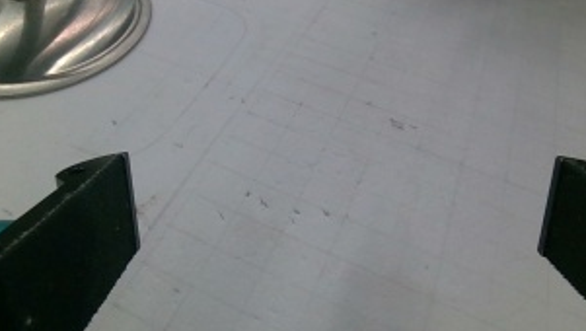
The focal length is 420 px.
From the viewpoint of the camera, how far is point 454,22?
309 mm

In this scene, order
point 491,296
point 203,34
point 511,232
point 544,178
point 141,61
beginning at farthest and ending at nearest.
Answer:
point 203,34 > point 141,61 > point 544,178 > point 511,232 > point 491,296

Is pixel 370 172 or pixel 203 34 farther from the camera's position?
pixel 203 34

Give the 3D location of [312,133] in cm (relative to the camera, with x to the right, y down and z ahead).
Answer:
(1.1, -1.8, 23.5)

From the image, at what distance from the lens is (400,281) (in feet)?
0.606

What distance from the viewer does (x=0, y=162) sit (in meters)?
0.206

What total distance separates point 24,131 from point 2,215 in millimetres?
52

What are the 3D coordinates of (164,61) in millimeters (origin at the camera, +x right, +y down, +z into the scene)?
(-81, -66, 262)

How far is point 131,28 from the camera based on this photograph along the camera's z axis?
27.1cm

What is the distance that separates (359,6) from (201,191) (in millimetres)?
194

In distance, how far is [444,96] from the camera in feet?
0.851

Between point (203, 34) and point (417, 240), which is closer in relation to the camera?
point (417, 240)

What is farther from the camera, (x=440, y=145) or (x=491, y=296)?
(x=440, y=145)

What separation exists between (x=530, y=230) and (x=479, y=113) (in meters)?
0.079

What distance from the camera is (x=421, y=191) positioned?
215mm

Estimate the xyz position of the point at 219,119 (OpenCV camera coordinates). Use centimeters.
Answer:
(-4.1, -2.6, 23.6)

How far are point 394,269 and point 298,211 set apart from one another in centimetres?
5.1

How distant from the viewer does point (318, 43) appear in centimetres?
28.3

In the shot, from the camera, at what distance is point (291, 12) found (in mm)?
302

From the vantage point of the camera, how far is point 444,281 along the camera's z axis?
0.186 metres

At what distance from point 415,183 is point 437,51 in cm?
11.8

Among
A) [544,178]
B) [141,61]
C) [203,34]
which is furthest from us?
[203,34]

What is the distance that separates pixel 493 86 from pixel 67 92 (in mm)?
260
